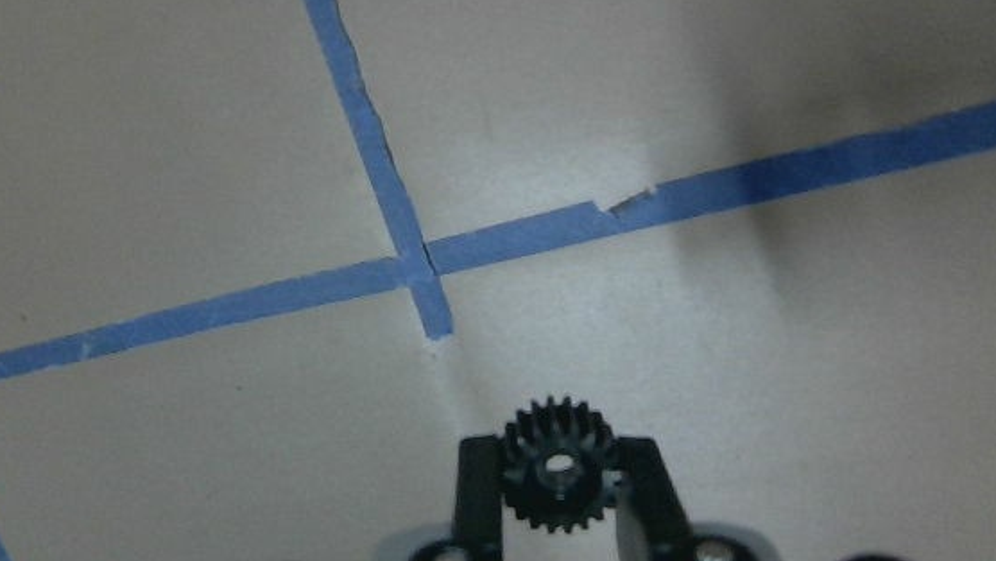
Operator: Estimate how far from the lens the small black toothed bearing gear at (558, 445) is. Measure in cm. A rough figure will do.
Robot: about 15 centimeters
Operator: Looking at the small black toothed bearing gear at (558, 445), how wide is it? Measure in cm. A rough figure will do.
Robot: about 2 centimeters
